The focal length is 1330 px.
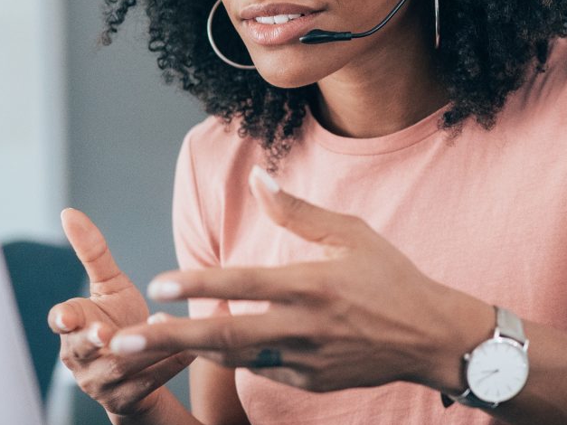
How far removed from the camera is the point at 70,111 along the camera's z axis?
4.24 metres

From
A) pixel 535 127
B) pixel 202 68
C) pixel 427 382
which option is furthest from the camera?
pixel 202 68

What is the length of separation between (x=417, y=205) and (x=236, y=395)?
0.81ft

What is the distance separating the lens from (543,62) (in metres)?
1.15

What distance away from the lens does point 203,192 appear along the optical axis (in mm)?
1280

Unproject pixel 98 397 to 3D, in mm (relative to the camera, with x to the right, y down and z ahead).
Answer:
(-129, 130, 946)

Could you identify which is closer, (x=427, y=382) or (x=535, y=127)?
(x=427, y=382)

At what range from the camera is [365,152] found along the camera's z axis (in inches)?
46.8

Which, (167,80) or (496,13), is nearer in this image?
(496,13)

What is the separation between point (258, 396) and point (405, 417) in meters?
0.13

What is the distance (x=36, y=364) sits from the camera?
2.73 m

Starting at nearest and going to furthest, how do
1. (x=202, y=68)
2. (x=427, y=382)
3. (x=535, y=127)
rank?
(x=427, y=382) < (x=535, y=127) < (x=202, y=68)

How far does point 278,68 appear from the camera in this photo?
1.10 metres

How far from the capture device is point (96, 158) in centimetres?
420

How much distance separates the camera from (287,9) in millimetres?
1092

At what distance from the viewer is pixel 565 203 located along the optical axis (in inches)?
42.1

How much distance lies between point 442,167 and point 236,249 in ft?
0.71

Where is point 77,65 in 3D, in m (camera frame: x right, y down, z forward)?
(-0.64, -0.46, 4.22)

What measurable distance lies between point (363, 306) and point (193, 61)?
2.47 feet

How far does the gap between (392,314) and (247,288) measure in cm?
9

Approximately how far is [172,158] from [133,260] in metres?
0.34

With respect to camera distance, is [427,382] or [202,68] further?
[202,68]

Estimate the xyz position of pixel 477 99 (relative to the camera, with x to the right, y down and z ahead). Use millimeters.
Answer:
(168, -98, 1137)
